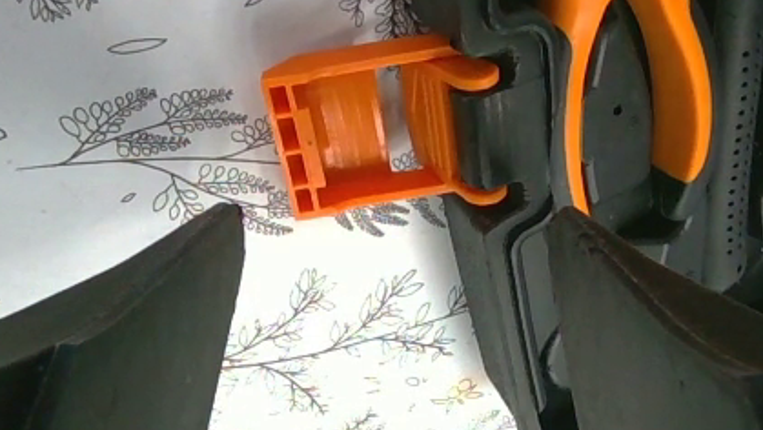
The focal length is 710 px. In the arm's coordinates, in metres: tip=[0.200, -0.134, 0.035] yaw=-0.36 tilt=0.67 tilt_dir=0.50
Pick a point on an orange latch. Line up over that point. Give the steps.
Orange latch: at (323, 99)
Spot straight below the gripper: (366, 194)
Offset right in the picture ≈ -0.008 m
Offset up in the picture ≈ 0.023 m
Picture right, in the arm's axes = (cos(yaw), sin(yaw)) = (cos(-0.36), sin(-0.36)) = (0.936, -0.352)
Picture up, in the arm's axes = (-sin(yaw), cos(yaw)) = (0.352, 0.936)
Move = offset right × picture right + offset up × picture up = -0.008 × (0.936, -0.352) + 0.023 × (0.352, 0.936) = (0.001, 0.024) m
Target = tip + move = (0.200, -0.134) + (0.001, 0.024) = (0.201, -0.110) m
Distance to move = √(0.001² + 0.024²) = 0.024 m
Lined up before moving (within 0.02 m)? 0.024 ≥ 0.02, so no
